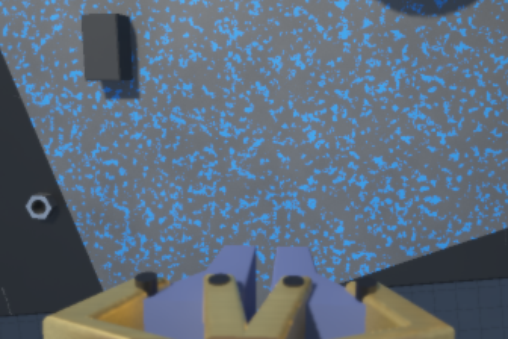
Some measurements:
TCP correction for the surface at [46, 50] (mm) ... 135 to the left; 57 up
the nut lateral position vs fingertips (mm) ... 145 to the left
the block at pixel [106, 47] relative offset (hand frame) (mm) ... 93 to the left; 59 up; 139 forward
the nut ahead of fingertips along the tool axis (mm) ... 151
